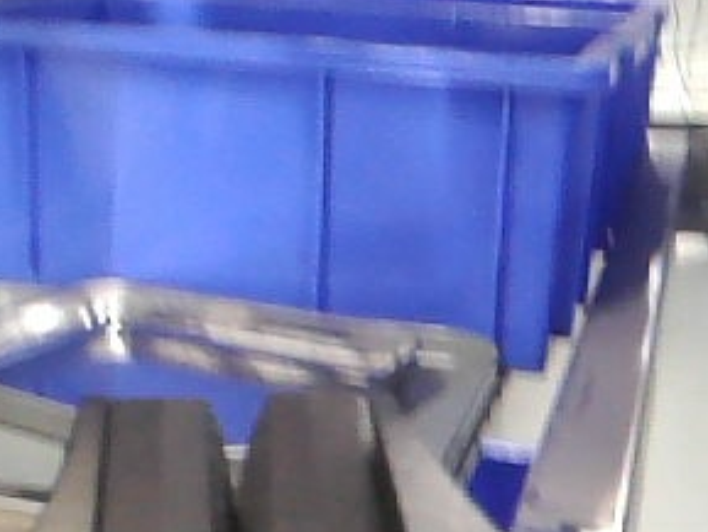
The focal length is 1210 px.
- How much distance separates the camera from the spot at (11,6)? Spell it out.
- eight hundred eighty-nine millimetres
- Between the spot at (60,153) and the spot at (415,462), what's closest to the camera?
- the spot at (415,462)
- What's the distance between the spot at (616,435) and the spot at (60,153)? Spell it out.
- three hundred sixty-five millimetres
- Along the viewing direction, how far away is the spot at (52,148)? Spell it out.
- seven hundred thirty-two millimetres
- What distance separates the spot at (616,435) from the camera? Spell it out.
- five hundred sixty-five millimetres
